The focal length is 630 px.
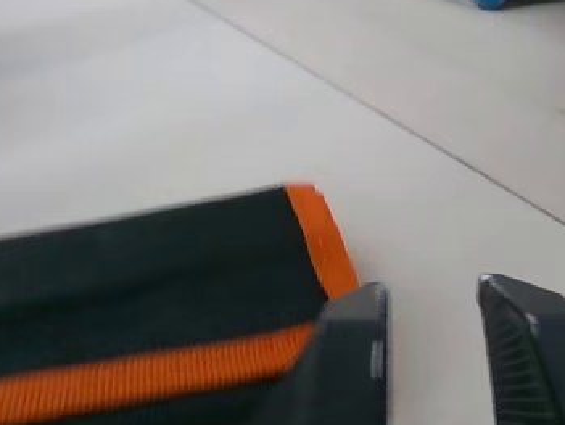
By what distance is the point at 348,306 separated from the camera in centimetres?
8.3

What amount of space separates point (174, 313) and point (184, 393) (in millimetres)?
22

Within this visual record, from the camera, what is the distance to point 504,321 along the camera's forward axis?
0.256 feet

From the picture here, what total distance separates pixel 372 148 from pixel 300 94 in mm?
50

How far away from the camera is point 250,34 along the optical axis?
314 mm

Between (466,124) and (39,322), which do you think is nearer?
(39,322)

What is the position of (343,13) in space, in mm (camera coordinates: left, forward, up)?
(-32, 328, 102)

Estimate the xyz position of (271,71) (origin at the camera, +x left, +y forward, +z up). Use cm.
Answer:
(0.4, 27.8, 6.0)

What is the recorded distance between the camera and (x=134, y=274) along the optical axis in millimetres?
155

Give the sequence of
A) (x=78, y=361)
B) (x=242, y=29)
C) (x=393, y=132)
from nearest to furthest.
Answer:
(x=78, y=361) → (x=393, y=132) → (x=242, y=29)

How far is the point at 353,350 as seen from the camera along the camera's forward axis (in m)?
0.070

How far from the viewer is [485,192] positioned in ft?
0.649

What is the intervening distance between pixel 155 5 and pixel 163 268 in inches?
9.20

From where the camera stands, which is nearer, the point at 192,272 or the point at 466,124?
the point at 192,272

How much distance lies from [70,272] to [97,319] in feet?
0.060

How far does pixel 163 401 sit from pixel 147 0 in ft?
0.908

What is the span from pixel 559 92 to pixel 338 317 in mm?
211

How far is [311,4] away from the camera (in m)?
0.339

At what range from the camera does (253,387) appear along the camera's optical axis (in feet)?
0.426

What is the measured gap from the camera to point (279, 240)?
0.159 m

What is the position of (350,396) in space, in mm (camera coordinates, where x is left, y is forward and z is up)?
(-7, 63, -19)

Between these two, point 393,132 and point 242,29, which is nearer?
point 393,132

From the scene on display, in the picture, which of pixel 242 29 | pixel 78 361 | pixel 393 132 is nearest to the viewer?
pixel 78 361
